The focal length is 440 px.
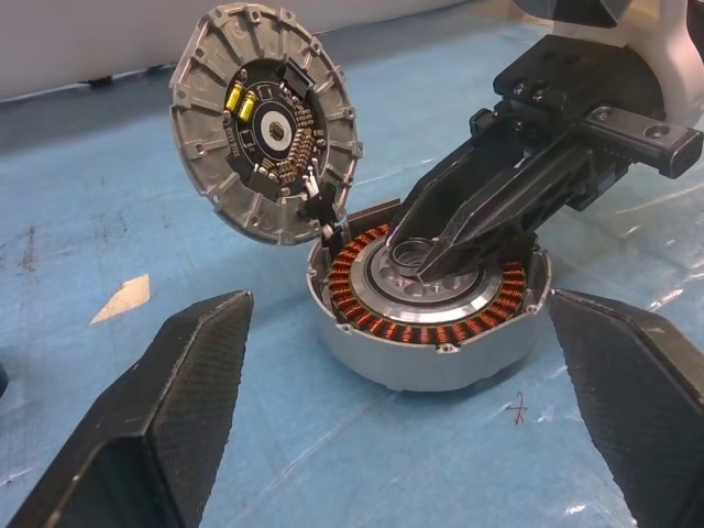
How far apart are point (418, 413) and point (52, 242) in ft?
0.87

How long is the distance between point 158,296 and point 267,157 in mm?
119

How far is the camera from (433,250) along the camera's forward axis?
16.0 centimetres

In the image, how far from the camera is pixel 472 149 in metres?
0.18

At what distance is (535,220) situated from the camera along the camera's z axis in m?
0.16

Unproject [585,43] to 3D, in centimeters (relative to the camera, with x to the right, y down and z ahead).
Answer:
(8.7, -8.4, 15.9)

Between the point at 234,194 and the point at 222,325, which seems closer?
the point at 222,325

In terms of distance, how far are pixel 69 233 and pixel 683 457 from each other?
1.096ft

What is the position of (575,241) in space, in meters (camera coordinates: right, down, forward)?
(0.118, -0.014, 0.228)

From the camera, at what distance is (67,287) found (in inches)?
9.55

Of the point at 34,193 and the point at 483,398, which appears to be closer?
the point at 483,398

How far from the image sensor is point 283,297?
0.22 metres

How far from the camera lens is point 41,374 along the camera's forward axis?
0.636ft

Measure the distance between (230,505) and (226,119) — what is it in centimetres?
12.6

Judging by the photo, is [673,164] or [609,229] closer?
[673,164]

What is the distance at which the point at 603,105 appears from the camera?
0.15 m

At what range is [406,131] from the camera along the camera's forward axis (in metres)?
0.36
